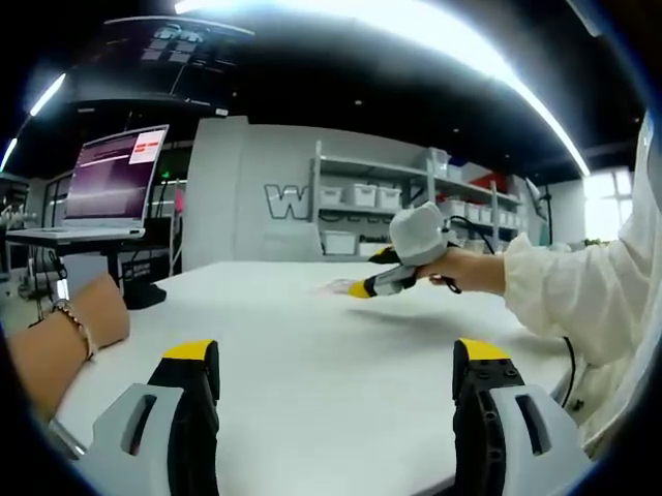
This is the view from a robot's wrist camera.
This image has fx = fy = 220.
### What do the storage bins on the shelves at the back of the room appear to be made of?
The storage bins appear to be made of plastic.

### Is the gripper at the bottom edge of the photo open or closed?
The gripper is open, with its two jaws held well apart.

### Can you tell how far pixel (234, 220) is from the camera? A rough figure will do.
It's about 2.5 m away.

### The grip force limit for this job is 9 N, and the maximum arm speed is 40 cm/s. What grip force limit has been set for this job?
9 N.

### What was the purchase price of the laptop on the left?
The photo cannot show its price.

